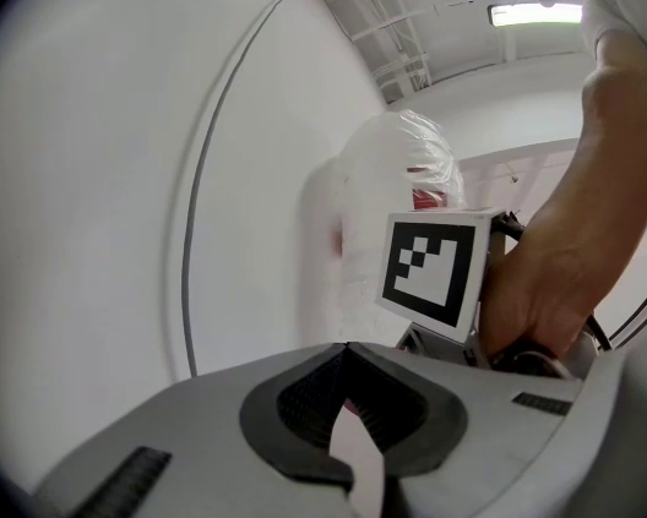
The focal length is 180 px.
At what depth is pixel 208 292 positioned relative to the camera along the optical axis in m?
0.171

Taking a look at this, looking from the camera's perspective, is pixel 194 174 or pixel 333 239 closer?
pixel 194 174

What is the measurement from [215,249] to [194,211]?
44 mm

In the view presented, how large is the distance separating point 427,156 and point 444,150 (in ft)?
0.255

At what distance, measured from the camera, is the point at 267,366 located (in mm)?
74

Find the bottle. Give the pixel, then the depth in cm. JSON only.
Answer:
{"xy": [398, 173], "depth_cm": 25.7}

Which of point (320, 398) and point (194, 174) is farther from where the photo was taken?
point (194, 174)

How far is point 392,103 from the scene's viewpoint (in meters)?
1.879

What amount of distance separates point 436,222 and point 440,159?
0.276 metres

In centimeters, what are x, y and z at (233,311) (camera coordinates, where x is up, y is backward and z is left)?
(-5.7, -19.0, 9.8)

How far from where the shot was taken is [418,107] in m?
1.656

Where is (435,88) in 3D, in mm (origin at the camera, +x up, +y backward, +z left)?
(2139, -1520, -1346)

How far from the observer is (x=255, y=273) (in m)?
0.223

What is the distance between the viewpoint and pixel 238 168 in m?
0.212

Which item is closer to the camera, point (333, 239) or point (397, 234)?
point (397, 234)

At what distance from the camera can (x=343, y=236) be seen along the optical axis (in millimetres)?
336

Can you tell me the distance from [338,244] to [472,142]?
198.9cm

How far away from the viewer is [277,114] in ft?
0.902
